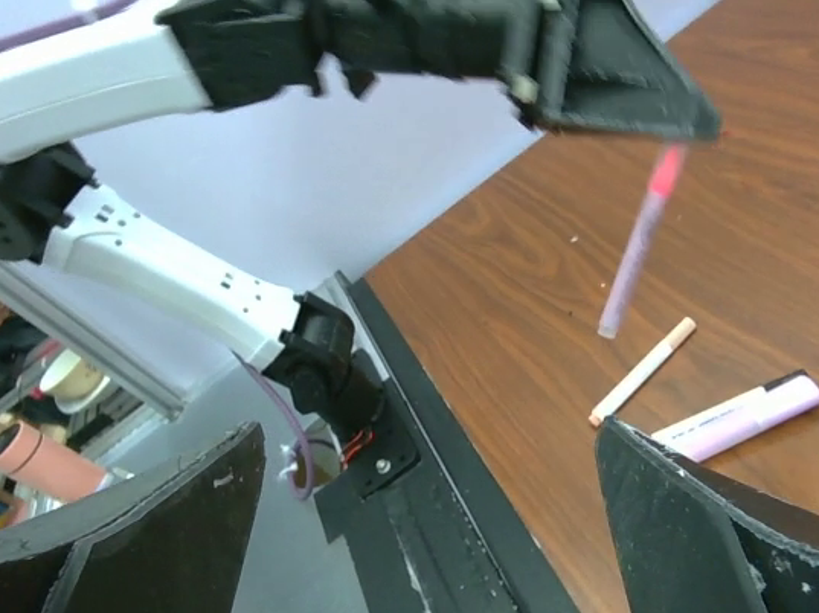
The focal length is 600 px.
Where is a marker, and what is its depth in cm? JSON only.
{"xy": [650, 365], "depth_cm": 49.6}
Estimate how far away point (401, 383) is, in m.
0.657
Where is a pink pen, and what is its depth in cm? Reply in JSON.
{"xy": [673, 151], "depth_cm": 30.3}
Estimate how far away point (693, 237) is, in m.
0.568
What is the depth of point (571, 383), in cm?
53.6
